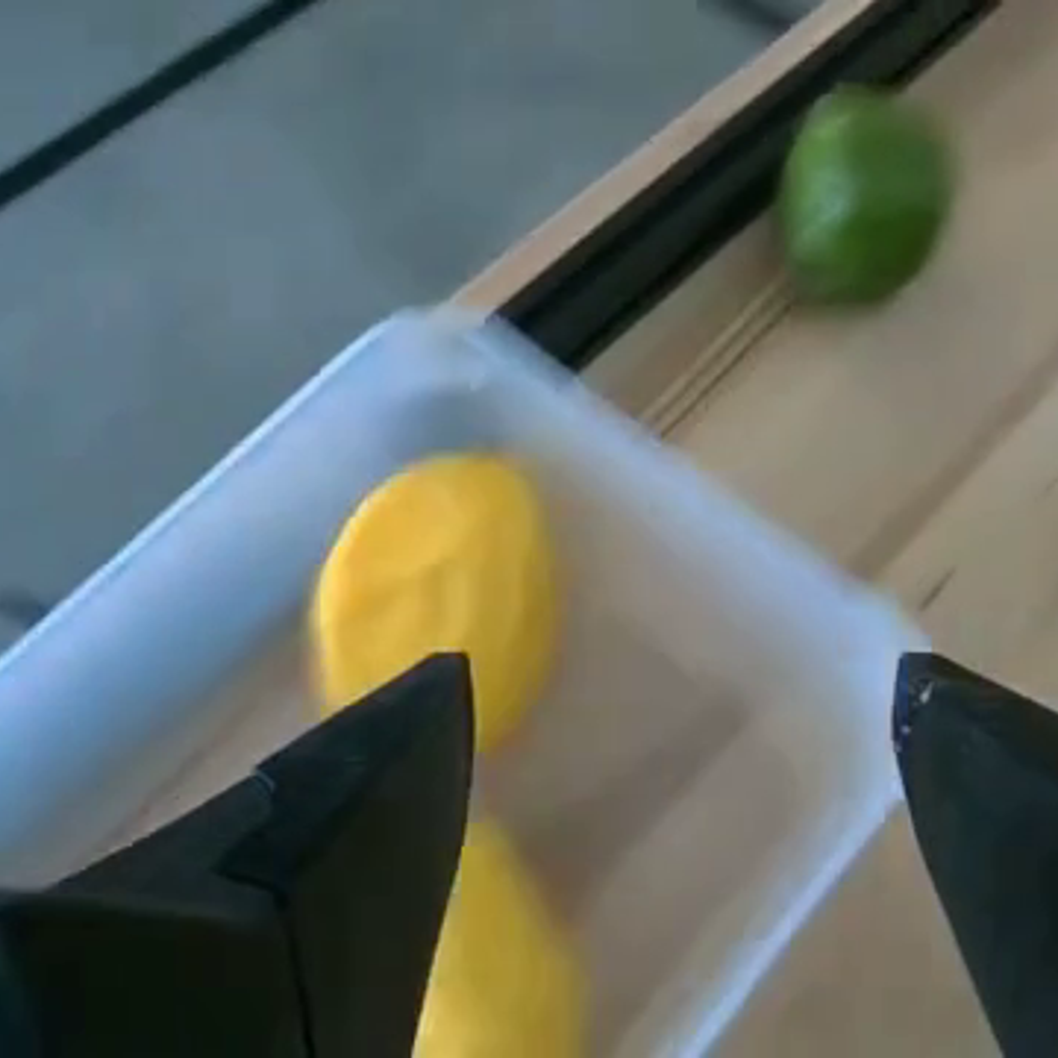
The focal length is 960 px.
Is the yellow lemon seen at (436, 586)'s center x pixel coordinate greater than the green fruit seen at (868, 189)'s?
No
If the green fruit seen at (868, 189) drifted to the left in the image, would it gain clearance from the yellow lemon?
No
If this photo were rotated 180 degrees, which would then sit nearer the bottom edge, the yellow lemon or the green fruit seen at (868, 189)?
The green fruit
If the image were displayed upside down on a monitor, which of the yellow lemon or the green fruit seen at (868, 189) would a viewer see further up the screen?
The yellow lemon
